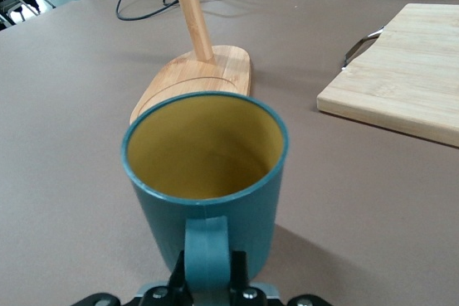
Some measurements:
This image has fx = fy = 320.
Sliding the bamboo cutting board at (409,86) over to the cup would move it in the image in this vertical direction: down.
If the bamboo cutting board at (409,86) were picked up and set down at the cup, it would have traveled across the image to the left.
